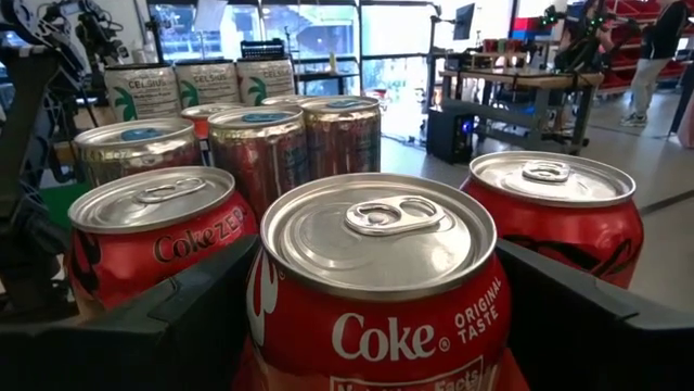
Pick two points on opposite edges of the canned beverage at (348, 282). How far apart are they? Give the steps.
Real size ≈ 6.0 cm
Edges: (248, 282), (506, 282)
Apparent size = 506 - 248 = 258 px
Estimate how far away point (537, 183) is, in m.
0.125
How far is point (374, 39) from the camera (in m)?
4.519
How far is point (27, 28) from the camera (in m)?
0.442
